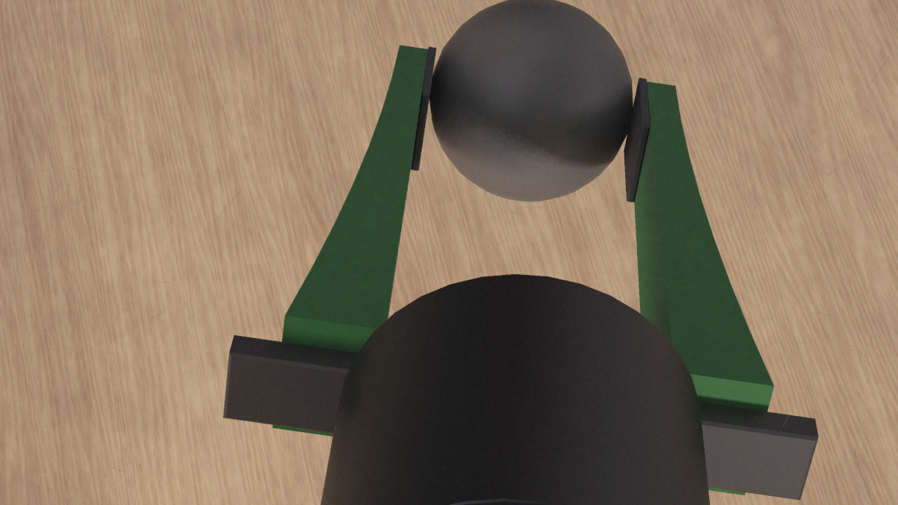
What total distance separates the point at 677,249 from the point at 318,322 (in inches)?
2.84

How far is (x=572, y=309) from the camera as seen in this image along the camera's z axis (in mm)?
282

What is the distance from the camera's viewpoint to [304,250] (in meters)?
1.60

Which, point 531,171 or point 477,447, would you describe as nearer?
point 477,447

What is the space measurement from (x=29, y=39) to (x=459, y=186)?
1.354 ft

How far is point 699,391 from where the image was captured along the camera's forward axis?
1.001ft

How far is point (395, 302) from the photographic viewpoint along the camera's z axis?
157.0 centimetres

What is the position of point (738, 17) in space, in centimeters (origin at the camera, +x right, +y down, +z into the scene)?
(25.7, -20.8, 171.0)

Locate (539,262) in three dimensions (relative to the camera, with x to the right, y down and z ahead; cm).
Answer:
(7.5, 0.8, 158.7)

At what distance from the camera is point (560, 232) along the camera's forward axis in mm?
1601

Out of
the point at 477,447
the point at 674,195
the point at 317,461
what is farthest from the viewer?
the point at 317,461

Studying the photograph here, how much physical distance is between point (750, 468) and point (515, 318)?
0.05 meters

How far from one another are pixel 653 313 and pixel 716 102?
4.420 feet

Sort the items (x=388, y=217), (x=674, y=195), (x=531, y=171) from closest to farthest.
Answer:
(x=388, y=217) → (x=674, y=195) → (x=531, y=171)

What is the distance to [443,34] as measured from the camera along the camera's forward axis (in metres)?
1.71

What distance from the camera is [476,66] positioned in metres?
0.39

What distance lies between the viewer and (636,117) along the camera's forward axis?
39.5 cm

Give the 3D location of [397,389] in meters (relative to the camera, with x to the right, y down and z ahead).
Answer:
(-0.007, 0.019, 0.273)

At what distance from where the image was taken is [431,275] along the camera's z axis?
5.190 ft

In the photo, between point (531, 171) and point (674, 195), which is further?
point (531, 171)

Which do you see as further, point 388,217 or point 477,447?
point 388,217

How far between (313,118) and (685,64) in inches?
12.91

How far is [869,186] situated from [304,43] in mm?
504
